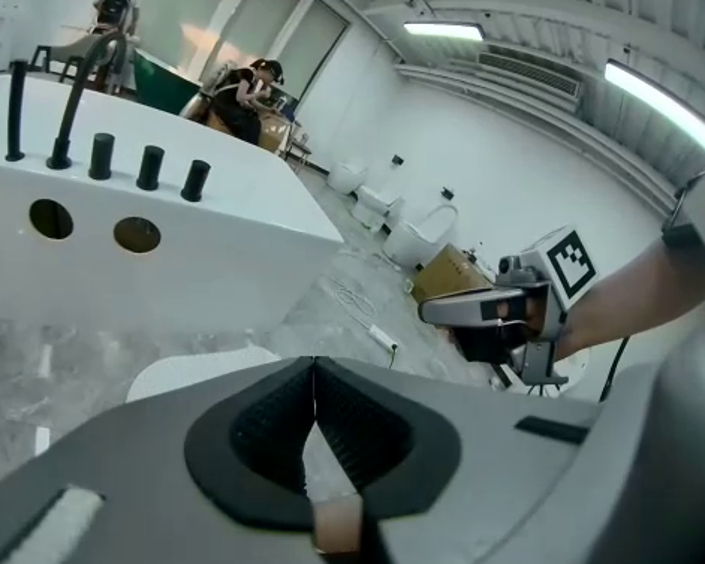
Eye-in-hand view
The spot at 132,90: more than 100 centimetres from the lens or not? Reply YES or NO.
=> YES
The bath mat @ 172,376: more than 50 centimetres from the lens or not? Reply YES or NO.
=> YES
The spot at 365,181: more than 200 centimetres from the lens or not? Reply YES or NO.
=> YES
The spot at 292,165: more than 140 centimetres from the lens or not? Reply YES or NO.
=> YES
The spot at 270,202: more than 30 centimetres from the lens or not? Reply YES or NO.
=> YES
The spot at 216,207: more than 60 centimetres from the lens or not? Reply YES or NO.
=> NO
